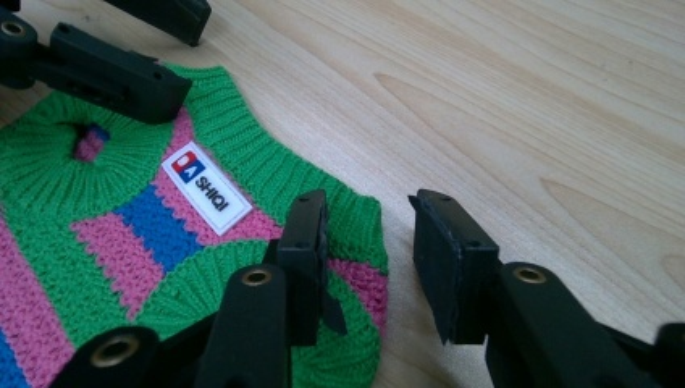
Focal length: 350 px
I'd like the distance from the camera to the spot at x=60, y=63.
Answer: 4.6 inches
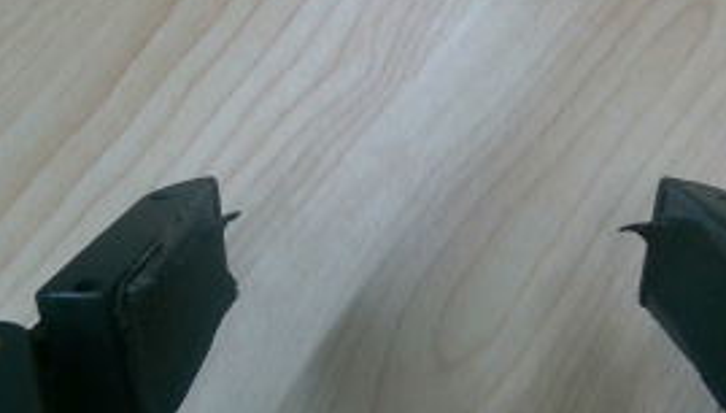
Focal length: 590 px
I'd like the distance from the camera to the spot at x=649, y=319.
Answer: 4.4 inches
